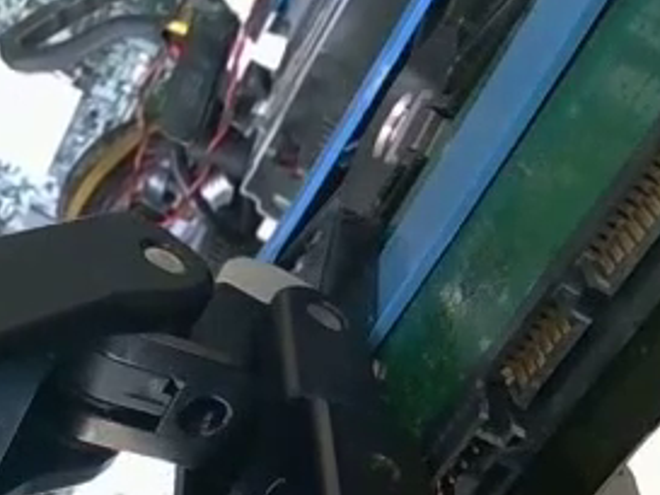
**Question:** Distance between point <201, 303> and point <518, 300> please
Use mm.
**Answer:** Estimated: 36 millimetres.

**Question:** Which of these is closer to the viewer: point <477, 175> or point <233, 397>?
**Answer:** Point <233, 397>, it seems.

**Question:** camera to point <276, 15> distance pls
Use mm.
**Answer:** Roughly 321 millimetres from the viewpoint.

**Question:** Work out whether point <518, 300> or point <247, 54> is the more distant one.
**Answer:** Point <247, 54>.

